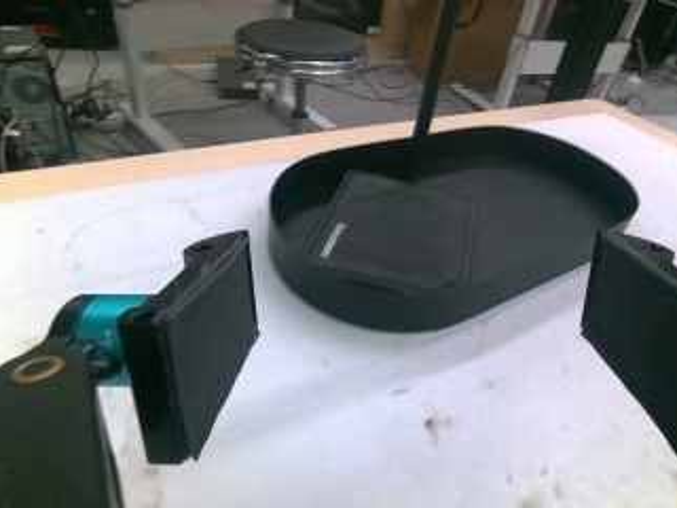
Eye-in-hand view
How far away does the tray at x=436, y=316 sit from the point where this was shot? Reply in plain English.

It's about 0.240 meters away.

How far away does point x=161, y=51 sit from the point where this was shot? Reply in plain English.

It's about 2.222 meters away.

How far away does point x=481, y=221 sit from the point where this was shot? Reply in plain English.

It's about 0.336 meters away.

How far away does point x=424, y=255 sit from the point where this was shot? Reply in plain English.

It's about 0.274 meters away.

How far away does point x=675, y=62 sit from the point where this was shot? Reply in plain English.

It's about 3.096 meters away.

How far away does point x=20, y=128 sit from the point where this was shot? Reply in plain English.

It's about 1.353 meters away.

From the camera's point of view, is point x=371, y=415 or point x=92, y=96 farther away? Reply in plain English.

Point x=92, y=96 is further.

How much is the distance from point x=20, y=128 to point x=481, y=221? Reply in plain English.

I get 1.455 meters.

